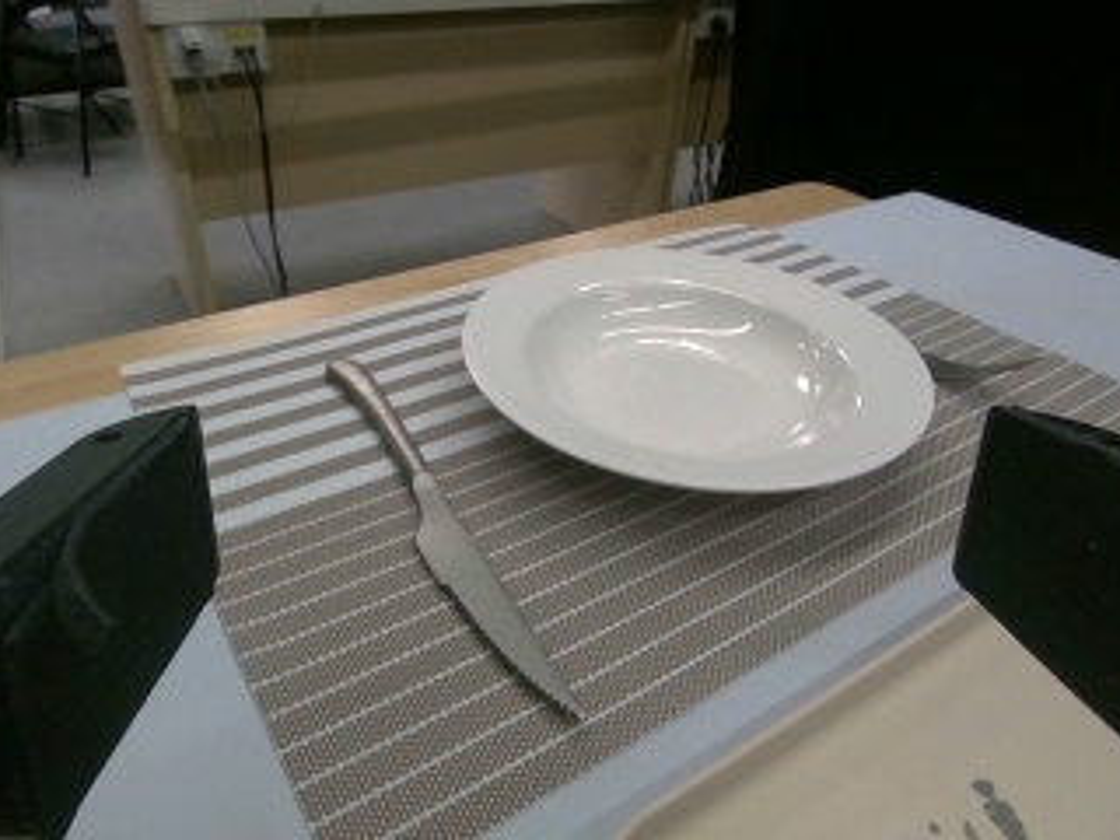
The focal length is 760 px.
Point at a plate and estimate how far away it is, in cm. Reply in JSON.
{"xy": [701, 358], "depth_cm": 40.1}
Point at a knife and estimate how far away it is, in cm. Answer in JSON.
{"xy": [453, 533], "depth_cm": 29.5}
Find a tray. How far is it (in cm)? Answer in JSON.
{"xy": [883, 771], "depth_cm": 22.0}
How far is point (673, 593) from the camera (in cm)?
27.8
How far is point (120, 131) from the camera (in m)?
3.167
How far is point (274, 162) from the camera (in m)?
1.471
